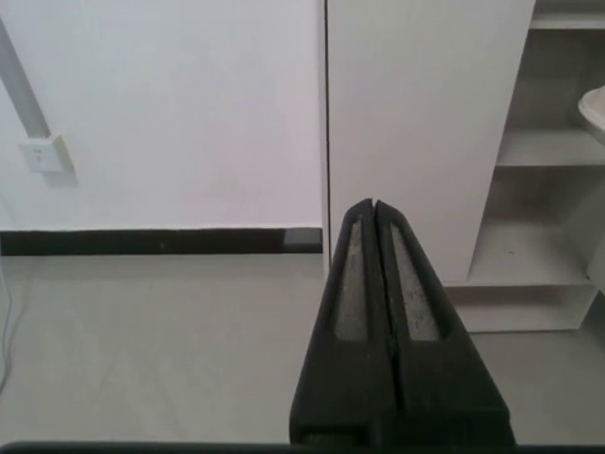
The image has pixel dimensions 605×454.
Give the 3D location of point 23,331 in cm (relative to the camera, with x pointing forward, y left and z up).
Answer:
(73.6, 47.0, -17.6)

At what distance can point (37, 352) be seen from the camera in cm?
70.1

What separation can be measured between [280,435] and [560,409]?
15.98 inches

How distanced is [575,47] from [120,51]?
702 mm

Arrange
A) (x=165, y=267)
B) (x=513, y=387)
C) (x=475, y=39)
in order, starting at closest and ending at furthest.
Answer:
(x=475, y=39) < (x=513, y=387) < (x=165, y=267)

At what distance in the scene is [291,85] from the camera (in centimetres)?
66.6

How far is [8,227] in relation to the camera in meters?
0.849

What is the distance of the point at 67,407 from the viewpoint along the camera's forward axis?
0.622 metres

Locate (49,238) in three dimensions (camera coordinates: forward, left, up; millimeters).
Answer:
(851, 492, -24)

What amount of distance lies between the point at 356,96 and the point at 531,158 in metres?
0.270

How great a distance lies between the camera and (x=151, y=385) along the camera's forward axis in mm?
639

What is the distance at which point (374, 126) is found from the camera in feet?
1.502

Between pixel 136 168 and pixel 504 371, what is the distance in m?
0.711

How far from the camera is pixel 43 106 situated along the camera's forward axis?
27.99 inches

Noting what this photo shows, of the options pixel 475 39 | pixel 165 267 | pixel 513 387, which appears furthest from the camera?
pixel 165 267

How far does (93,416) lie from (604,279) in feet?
2.516

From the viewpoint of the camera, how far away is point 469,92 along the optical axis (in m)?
0.433

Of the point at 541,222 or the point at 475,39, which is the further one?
the point at 541,222

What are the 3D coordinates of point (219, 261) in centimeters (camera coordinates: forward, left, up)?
(82.7, 15.9, -6.8)

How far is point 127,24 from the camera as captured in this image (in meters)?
0.635

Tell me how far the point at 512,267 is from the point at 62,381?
718 millimetres

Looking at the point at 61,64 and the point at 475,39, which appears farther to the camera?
the point at 61,64

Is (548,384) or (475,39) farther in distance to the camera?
(548,384)
